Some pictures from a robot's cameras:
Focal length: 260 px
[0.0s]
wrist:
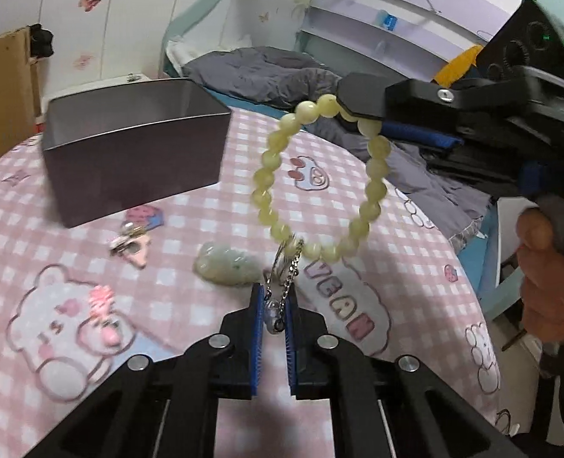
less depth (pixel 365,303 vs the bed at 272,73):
pixel 365,303
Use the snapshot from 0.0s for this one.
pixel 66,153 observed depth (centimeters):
11.1
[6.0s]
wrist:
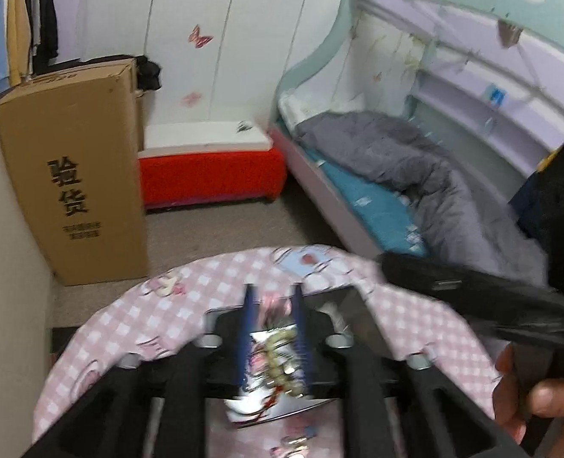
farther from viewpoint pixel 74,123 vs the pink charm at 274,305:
pixel 74,123
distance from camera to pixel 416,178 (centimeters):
102.4
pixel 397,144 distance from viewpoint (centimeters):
119.8
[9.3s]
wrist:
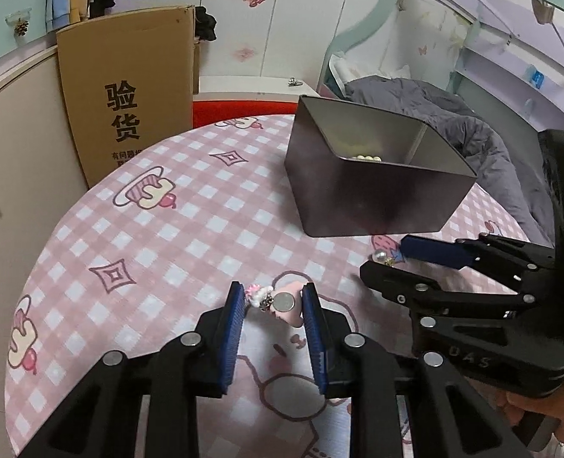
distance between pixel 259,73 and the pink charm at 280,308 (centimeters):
155.1
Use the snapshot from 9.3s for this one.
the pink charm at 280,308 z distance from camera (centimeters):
12.2
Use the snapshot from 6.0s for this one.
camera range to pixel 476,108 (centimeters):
127.3
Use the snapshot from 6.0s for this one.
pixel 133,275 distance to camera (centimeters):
99.4
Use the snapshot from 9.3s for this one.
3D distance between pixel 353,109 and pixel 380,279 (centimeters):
14.7
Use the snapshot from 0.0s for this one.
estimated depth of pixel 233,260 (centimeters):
17.0
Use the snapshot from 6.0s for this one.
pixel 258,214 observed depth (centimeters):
146.8
